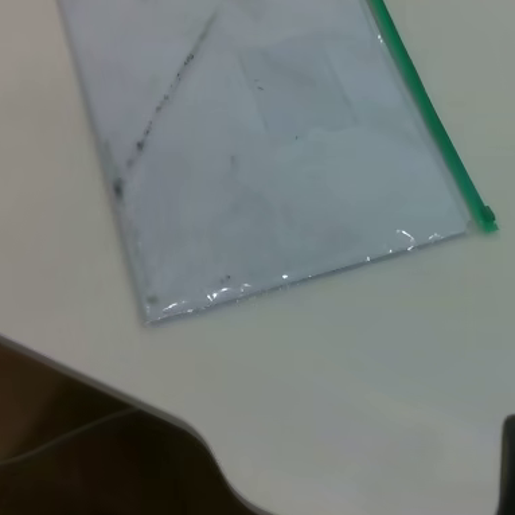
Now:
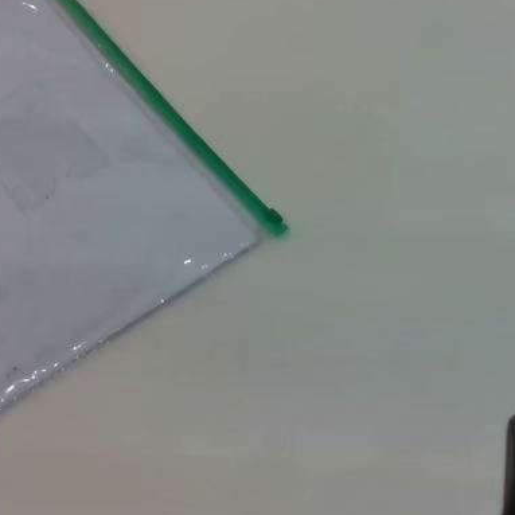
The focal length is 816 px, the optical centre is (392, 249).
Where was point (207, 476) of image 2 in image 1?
[362, 429]
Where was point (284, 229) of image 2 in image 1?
[494, 228]
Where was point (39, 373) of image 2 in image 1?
[247, 287]
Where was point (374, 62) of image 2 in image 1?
out of view
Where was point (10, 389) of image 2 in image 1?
[219, 293]
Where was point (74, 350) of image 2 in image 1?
[283, 278]
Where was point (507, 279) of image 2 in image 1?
out of view
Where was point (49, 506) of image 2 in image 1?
[223, 405]
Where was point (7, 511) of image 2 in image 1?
[187, 397]
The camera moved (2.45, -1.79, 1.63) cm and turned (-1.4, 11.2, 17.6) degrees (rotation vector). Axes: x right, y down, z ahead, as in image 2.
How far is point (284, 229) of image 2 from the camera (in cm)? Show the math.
Same point in image 1: (494, 228)
Lens distortion: small
Without the rotation = (494, 228) rotated by (1.4, -11.2, -17.6) degrees = (322, 203)
Disparity in x = 322 - 284 = 38 px
Pixels from centre = 322 - 392 = -70 px
Depth = (focal length * move right - pixels from centre * move ahead) / disparity = (816 * 2.45 - (-70) * 1.63) / 38 = (1999.2 - (-114.1)) / 38 = 2113.3 / 38 = 55.6 cm
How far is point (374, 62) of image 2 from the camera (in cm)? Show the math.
Same point in image 1: out of view, so can't triangulate
Estimated depth ~ 63.2 cm
